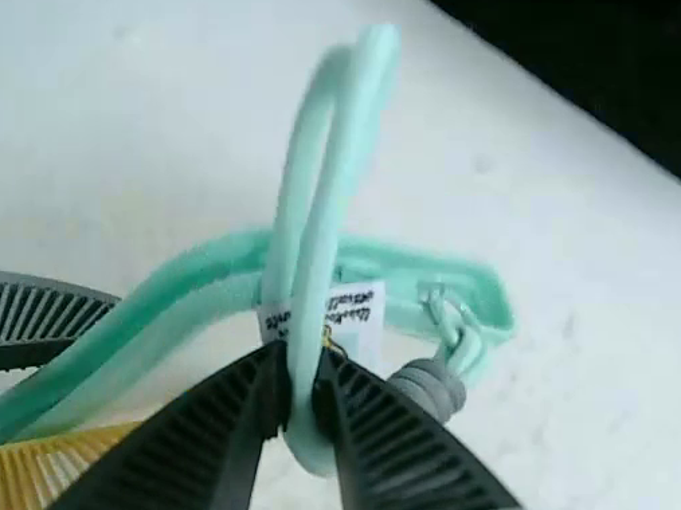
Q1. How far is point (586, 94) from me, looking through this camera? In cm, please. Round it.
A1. about 61 centimetres

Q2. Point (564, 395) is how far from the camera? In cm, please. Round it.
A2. about 39 centimetres

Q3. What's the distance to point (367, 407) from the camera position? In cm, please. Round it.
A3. about 11 centimetres

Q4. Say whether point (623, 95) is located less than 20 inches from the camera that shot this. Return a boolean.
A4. false

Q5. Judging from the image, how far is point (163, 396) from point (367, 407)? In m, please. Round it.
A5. about 0.26 metres

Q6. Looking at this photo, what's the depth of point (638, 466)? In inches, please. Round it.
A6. about 15 inches

